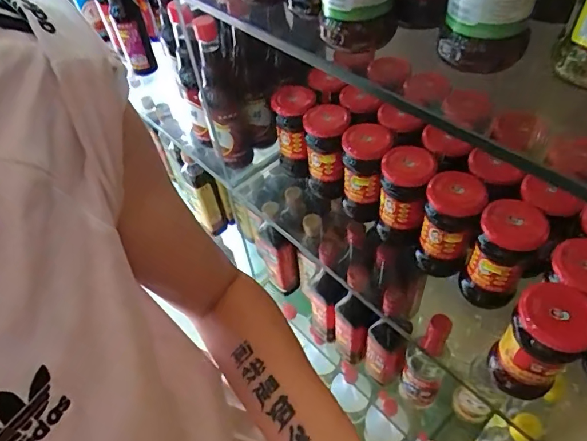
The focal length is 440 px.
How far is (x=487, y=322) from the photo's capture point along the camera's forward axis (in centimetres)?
119.0

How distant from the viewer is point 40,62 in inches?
8.33

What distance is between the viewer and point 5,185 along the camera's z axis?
19.4cm

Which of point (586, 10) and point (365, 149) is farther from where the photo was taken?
point (365, 149)

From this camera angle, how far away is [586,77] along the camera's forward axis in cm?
29.8

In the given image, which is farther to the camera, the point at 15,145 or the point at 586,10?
the point at 586,10

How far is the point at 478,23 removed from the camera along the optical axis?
0.301 m

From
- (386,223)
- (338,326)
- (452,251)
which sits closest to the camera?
(452,251)

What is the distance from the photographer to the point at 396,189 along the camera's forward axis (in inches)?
20.83

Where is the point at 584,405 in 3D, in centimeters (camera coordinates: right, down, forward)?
(73.0, 46.2, 109.4)

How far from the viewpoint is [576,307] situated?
1.232 ft

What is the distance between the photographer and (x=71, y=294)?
22.5 centimetres

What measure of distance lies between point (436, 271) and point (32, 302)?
477 mm

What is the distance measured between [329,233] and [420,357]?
1.031 feet

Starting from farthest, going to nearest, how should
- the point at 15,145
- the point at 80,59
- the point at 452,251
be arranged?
the point at 452,251 → the point at 80,59 → the point at 15,145

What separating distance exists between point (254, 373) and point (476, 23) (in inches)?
12.86

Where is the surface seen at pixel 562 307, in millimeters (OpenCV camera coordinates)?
(236, 76, 384)

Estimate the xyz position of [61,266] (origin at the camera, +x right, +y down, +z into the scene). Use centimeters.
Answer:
(-11.8, 2.3, 22.2)

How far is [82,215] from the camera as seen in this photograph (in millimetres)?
234

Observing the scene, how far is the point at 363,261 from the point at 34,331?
0.606 m

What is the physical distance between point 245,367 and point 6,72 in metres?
0.293

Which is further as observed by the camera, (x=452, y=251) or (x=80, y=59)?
(x=452, y=251)

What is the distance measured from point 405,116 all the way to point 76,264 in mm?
456
